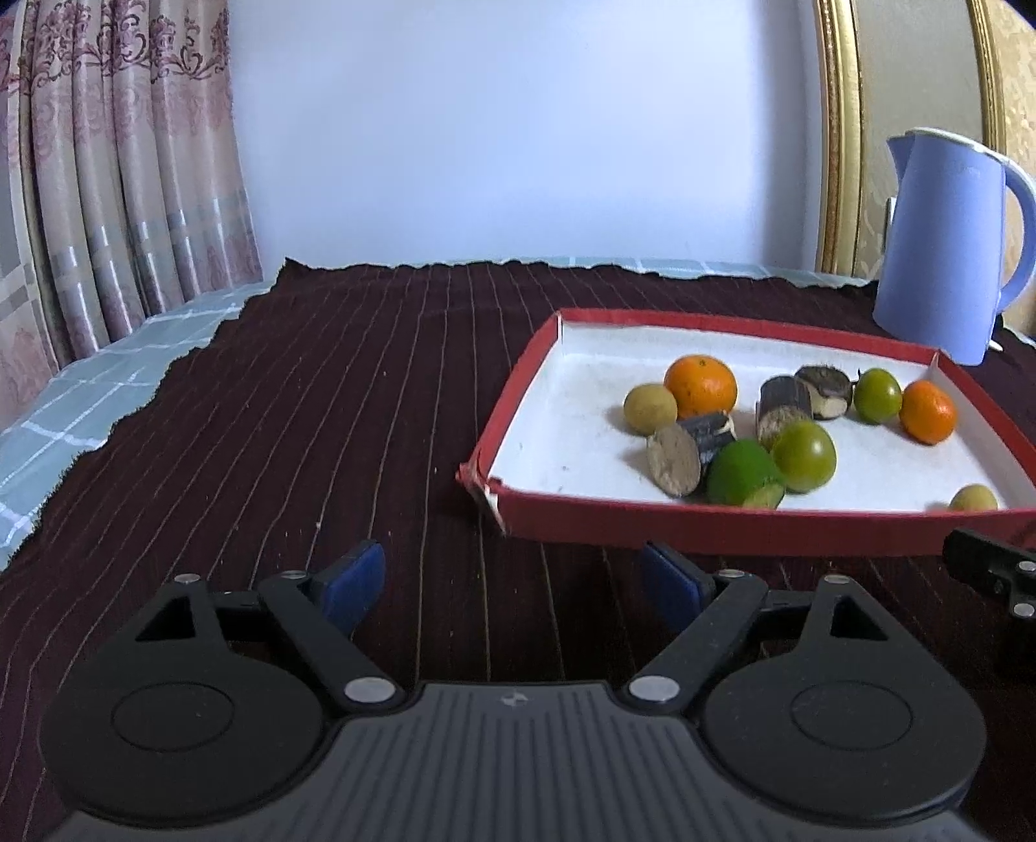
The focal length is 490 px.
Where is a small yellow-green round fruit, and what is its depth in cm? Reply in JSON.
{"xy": [649, 407], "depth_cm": 24.9}
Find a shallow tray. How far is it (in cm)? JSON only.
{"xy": [555, 466], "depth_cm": 24.1}
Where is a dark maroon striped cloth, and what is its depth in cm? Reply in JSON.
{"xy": [325, 422], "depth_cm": 29.1}
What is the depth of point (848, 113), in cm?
50.4
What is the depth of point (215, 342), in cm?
45.0
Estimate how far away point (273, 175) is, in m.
0.912
